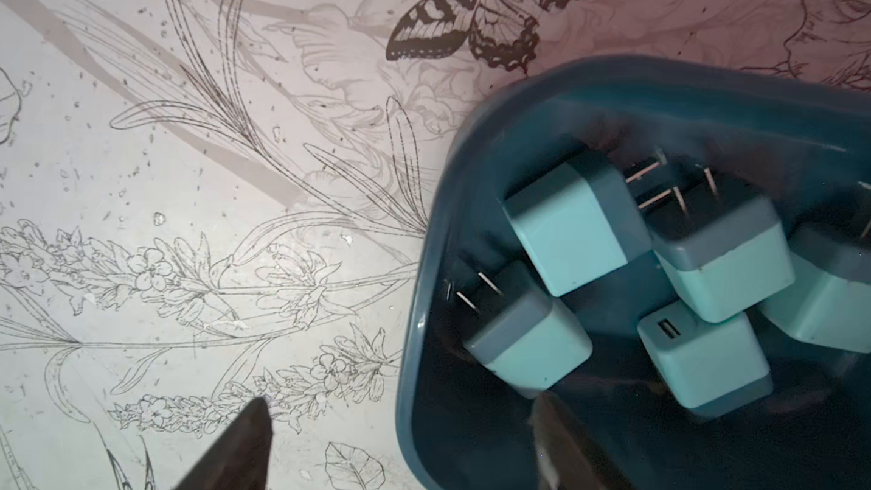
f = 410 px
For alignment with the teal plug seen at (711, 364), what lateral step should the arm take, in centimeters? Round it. From here, 14 cm right.
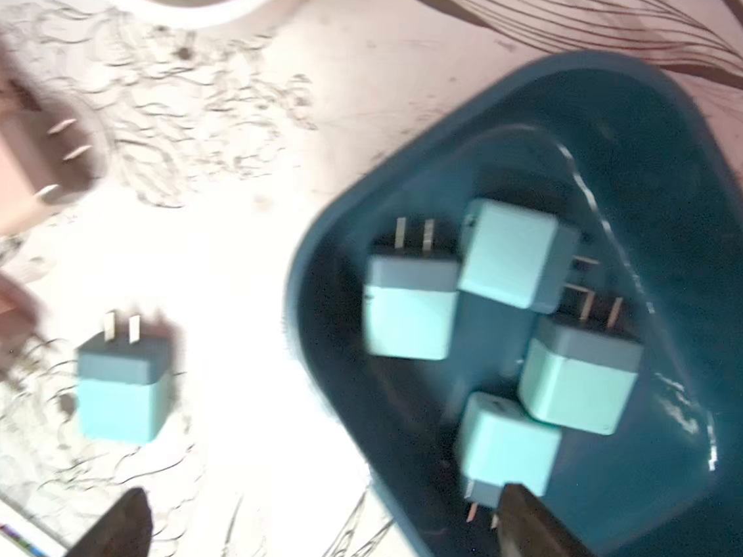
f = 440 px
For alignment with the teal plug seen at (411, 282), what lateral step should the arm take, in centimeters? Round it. From here, 4 cm right.
